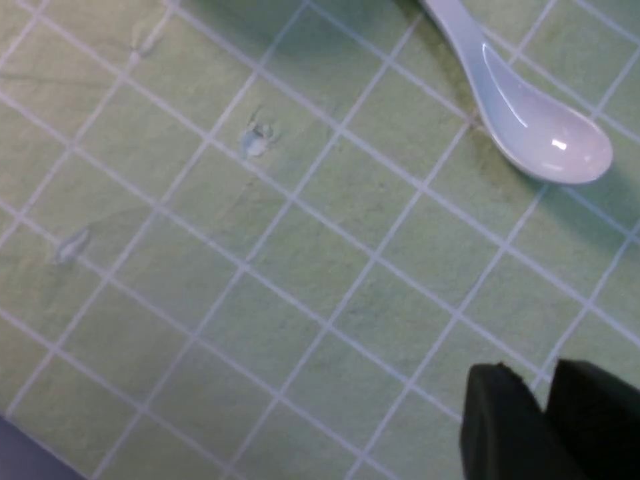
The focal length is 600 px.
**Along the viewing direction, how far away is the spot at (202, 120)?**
Around 28.2 cm.

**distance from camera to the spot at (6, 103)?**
The spot at (6, 103) sits about 27.5 cm away.

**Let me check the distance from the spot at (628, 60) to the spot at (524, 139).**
Around 7.5 cm, point to point.

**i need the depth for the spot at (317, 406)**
Roughly 27.8 cm from the viewpoint.

